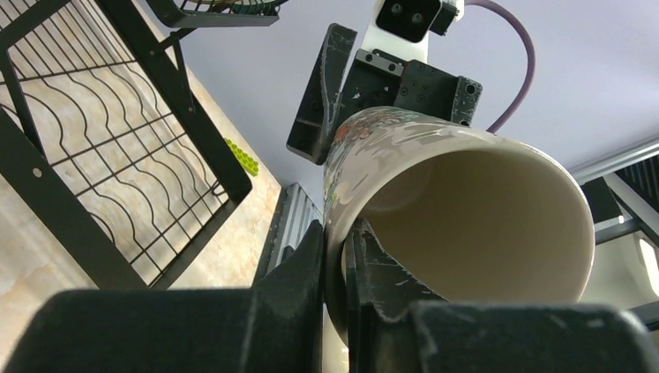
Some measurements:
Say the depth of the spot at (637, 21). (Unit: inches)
27.3 inches from the camera.
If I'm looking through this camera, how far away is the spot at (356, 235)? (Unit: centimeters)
11.9 centimeters from the camera.
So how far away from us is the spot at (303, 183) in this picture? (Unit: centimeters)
Roughly 95.2 centimeters from the viewpoint.
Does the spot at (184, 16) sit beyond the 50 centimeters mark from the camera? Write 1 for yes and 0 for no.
0
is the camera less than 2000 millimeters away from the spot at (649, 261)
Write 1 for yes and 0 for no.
0
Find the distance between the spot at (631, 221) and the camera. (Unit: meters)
3.972 meters from the camera.
